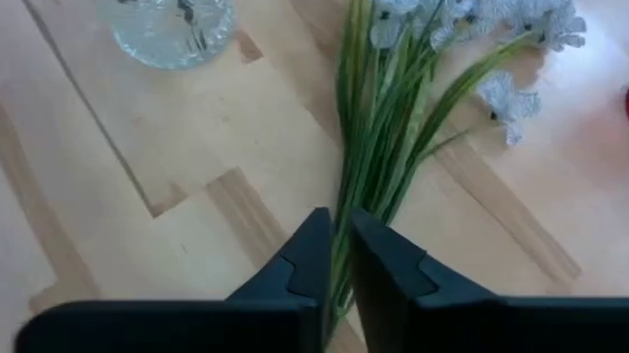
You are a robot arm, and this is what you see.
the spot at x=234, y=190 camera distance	16.6 centimetres.
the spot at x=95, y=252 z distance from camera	15.3 centimetres.
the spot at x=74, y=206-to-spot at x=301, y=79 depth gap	2.8 centimetres.
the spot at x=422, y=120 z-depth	17.7 centimetres.
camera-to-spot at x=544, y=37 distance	19.0 centimetres.
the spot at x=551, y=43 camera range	19.2 centimetres.
